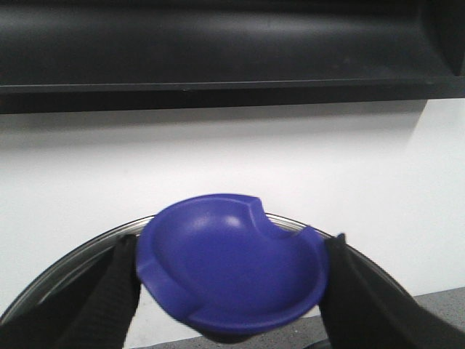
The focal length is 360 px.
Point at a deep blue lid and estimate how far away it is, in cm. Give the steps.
Position in the image: (228, 273)
Endpoints: (136, 264), (327, 264)
Span in the image = 327 - 136 = 191 px
True span ≈ 5.5 cm
Distance = focal length × true span / span in the image = 360 × 5.5 / 191 = 10.4 cm
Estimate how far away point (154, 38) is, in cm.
31.2
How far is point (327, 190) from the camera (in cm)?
44.3
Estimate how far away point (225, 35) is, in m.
0.330
